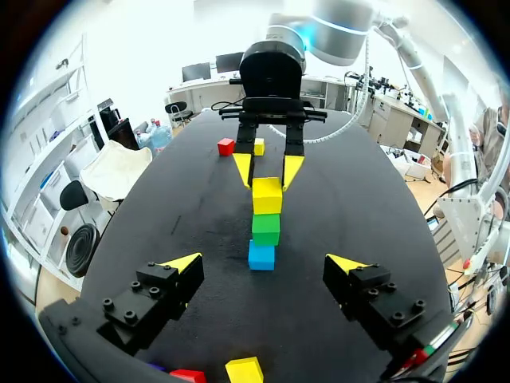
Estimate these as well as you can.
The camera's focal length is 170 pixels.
Camera-to-green cube at (264, 227) range (millimeters)? A rough figure will do. Format: JSON
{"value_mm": 184}
What gripper opening do I need for the green cube at (264, 227) (millimeters)? A rough figure will do. Format: JSON
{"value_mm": 30}
checking depth order, the plain yellow cube at (259, 141) or the blue cube at (260, 255) nearer the camera? Format: JSON
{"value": "blue cube"}
